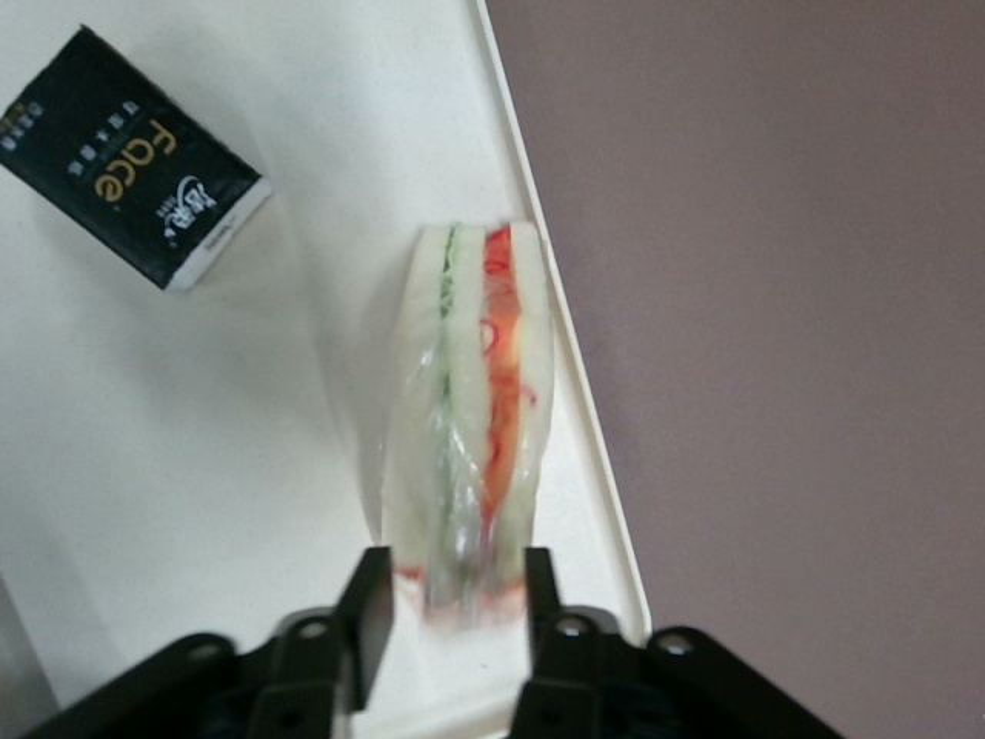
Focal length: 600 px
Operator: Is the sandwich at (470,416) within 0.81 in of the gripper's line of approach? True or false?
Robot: false
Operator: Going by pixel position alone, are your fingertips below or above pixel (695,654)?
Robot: above
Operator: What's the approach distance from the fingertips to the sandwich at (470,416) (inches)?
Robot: 1.0
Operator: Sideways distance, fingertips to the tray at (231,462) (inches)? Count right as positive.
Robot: -4.0
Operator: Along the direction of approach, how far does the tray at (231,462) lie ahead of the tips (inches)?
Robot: 3.5
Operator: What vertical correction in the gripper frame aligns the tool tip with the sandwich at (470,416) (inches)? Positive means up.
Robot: 1.5
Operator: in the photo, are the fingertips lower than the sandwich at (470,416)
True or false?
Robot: true
